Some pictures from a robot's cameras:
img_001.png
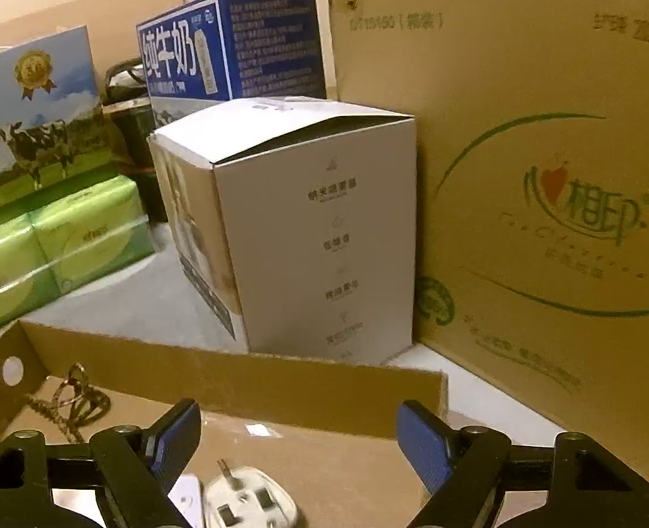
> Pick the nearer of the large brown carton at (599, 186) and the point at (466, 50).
the large brown carton at (599, 186)
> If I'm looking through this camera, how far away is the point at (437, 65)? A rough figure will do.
24 cm
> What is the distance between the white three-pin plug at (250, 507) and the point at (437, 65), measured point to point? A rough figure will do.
27 cm
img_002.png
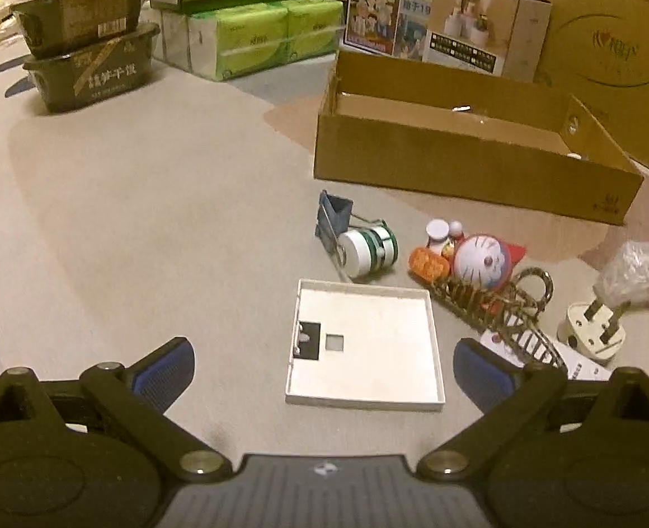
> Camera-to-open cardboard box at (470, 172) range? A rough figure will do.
35 cm
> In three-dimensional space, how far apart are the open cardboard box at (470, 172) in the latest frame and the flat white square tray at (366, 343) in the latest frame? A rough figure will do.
20 cm
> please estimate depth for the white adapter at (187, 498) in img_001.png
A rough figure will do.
23 cm
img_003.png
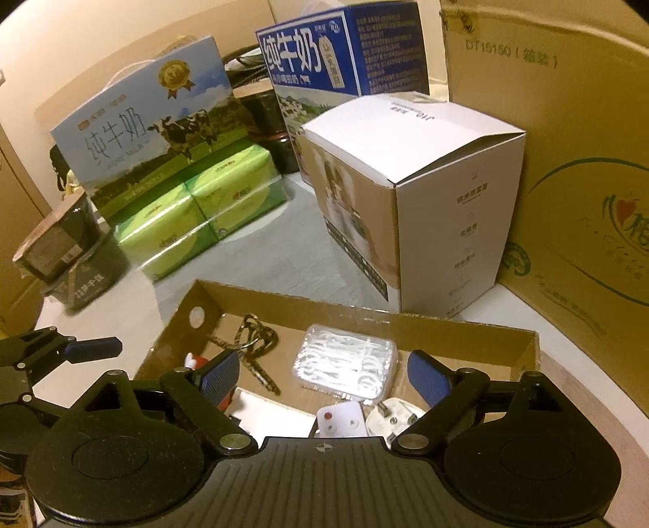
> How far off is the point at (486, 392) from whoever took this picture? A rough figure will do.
8 cm
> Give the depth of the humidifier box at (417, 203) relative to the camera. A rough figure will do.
16 cm
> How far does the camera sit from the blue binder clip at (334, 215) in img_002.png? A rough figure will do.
29 cm
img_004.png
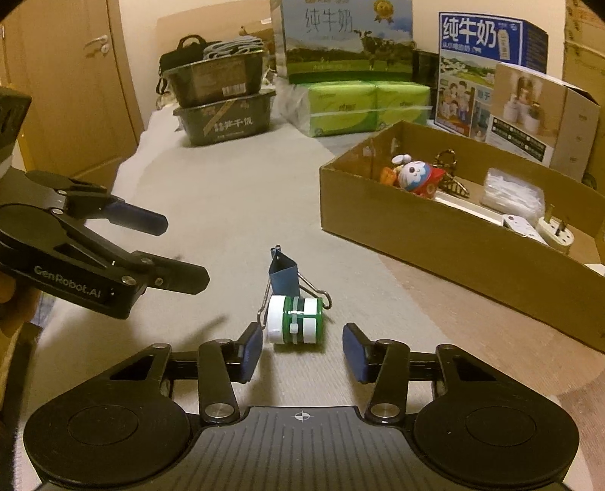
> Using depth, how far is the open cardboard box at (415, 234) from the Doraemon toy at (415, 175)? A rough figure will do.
10 cm
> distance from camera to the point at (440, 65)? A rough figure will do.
44 cm
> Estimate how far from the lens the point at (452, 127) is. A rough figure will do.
49 cm
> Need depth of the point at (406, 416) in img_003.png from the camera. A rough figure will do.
22 cm
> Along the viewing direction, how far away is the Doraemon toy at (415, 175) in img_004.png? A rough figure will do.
26 cm
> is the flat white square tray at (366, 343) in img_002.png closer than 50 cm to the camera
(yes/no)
yes
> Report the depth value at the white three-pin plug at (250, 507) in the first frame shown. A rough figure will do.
21 cm
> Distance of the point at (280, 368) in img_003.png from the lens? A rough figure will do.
29 cm
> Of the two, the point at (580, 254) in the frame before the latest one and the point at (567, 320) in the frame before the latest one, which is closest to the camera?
the point at (580, 254) in the frame before the latest one
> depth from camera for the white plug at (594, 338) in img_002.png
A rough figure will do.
24 cm
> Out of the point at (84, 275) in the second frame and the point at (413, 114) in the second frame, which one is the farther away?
the point at (413, 114) in the second frame
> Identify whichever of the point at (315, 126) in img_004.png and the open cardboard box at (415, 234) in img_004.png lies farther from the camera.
the point at (315, 126) in img_004.png
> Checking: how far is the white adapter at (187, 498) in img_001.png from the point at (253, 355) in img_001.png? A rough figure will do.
10 cm
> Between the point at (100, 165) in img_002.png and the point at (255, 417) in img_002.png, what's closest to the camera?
the point at (255, 417) in img_002.png
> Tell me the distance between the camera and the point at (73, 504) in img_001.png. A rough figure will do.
20 cm
